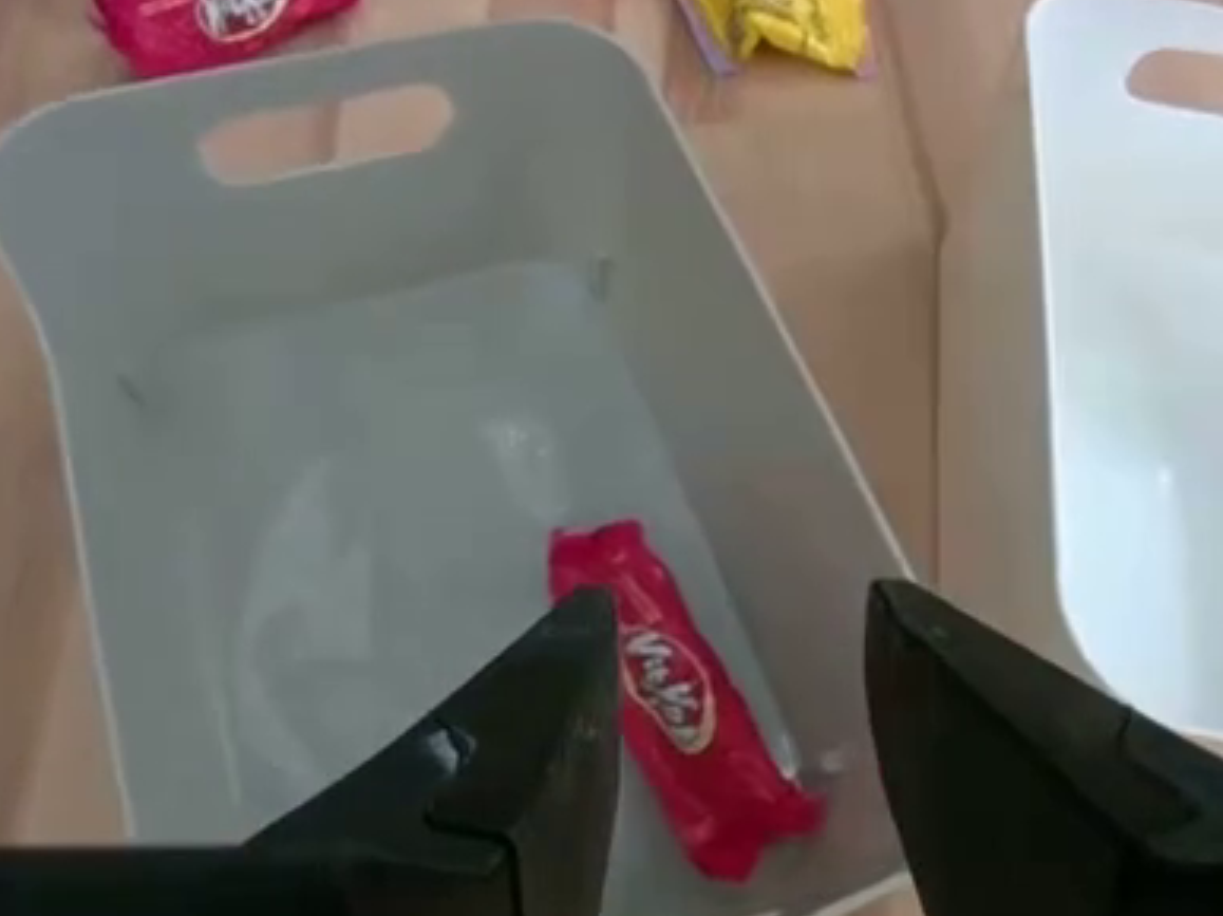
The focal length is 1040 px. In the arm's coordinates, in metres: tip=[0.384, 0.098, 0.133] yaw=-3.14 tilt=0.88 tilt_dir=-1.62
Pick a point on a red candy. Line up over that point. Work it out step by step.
Red candy: at (733, 803)
Going straight down, the gripper lands at: (680, 843)
Offset right in the picture ~ 0.011 m
Offset up in the picture ~ 0.008 m
Picture right, in the arm's axes = (cos(yaw), sin(yaw)) = (cos(-3.14), sin(-3.14)) = (-1.000, -0.002)
Picture up, in the arm's axes = (-sin(yaw), cos(yaw)) = (0.002, -1.000)
Move = offset right * picture right + offset up * picture up = 0.011 * (-1.000, -0.002) + 0.008 * (0.002, -1.000) = (-0.011, -0.008) m
Target = tip + move = (0.384, 0.098) + (-0.011, -0.008) = (0.373, 0.090) m
Distance to move = sqrt((-0.011)**2 + (-0.008)**2) = 0.014 m
Lined up already (within 0.02 m)? 0.014 < 0.02, so yes
